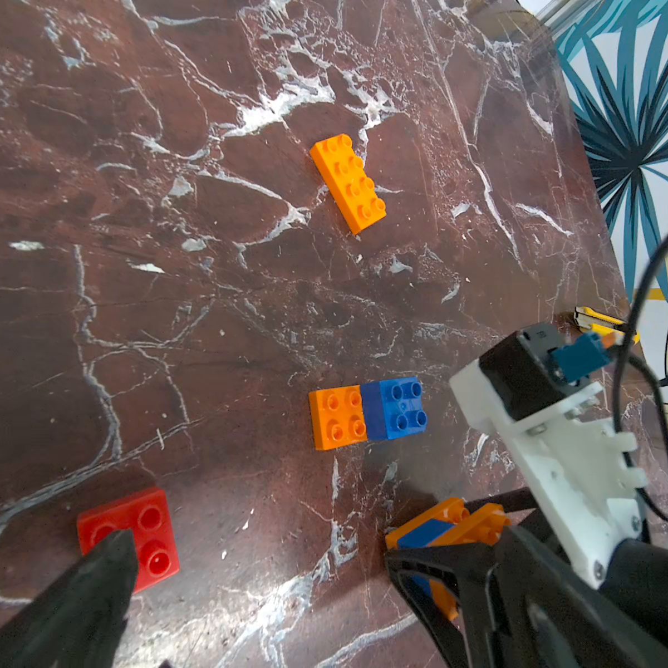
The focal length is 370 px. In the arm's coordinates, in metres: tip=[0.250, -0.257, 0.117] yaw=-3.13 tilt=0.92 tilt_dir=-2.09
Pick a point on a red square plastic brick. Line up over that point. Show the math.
Red square plastic brick: at (140, 513)
Going straight down, the gripper lands at: (192, 501)
Offset right in the image ≈ -0.027 m
Offset up in the image ≈ -0.001 m
Image right, in the arm's axes = (cos(yaw), sin(yaw)) = (cos(-3.13), sin(-3.13)) = (-1.000, -0.012)
Image up, in the arm's axes = (-sin(yaw), cos(yaw)) = (0.012, -1.000)
Move = offset right × image right + offset up × image up = -0.027 × (-1.000, -0.012) + (-0.001) × (0.012, -1.000) = (0.027, 0.001) m
Goal = tip + move = (0.250, -0.257) + (0.027, 0.001) = (0.277, -0.256) m
Distance to move = √(0.027² + 0.001²) = 0.027 m
Lined up to begin with (within 0.02 m)? 0.027 ≥ 0.02, so no
